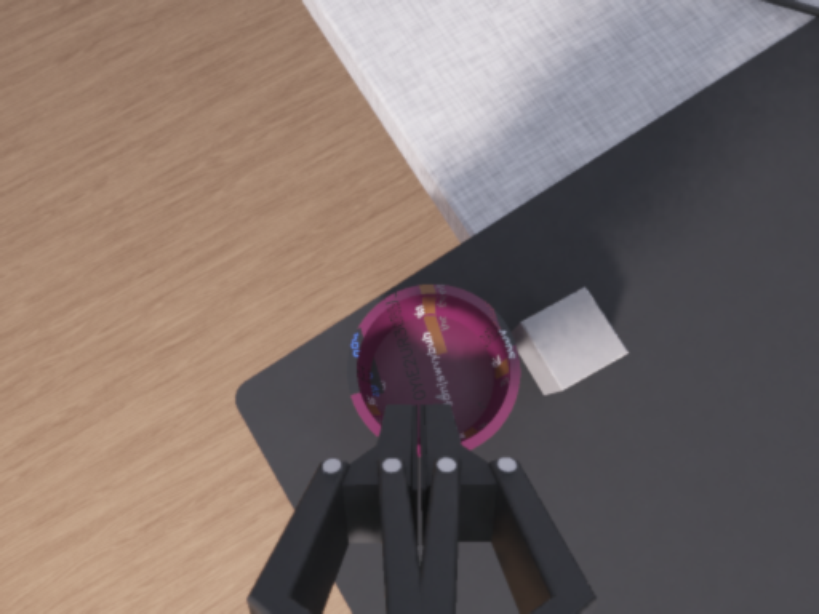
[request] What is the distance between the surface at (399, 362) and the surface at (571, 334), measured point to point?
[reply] Roughly 7.7 cm
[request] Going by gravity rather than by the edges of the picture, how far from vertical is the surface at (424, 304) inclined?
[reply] Roughly 3 deg
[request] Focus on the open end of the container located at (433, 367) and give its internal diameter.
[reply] Roughly 6.0 cm
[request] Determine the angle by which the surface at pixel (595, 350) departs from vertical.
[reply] Roughly 90 deg
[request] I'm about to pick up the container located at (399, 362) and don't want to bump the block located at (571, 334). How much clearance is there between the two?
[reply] Roughly 0.7 cm
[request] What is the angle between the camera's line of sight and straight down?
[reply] Roughly 14 deg
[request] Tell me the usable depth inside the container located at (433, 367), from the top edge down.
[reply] Roughly 3.3 cm
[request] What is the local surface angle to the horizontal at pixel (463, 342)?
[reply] Roughly 0 deg
